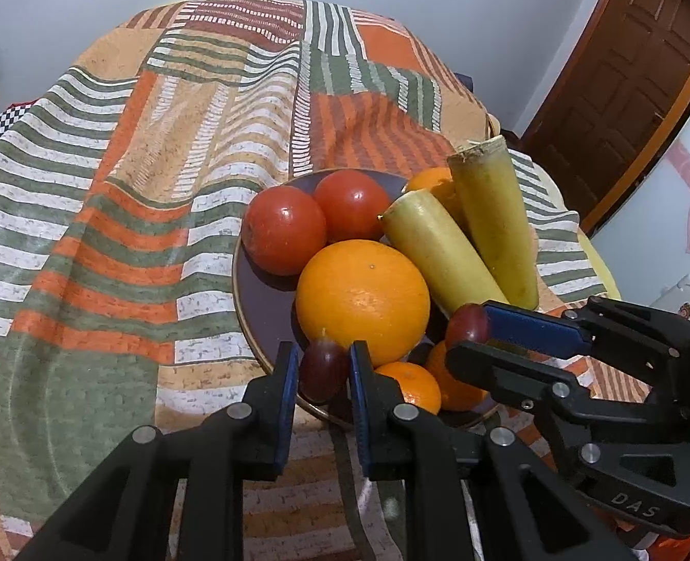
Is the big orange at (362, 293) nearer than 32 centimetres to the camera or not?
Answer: Yes.
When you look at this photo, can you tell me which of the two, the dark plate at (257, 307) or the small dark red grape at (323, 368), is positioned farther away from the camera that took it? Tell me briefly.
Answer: The dark plate sits farther back.
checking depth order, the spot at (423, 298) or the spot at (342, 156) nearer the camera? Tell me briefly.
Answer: It looks like the spot at (423, 298) is nearer.
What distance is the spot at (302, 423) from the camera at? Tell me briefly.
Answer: Estimated at 13.0 centimetres.
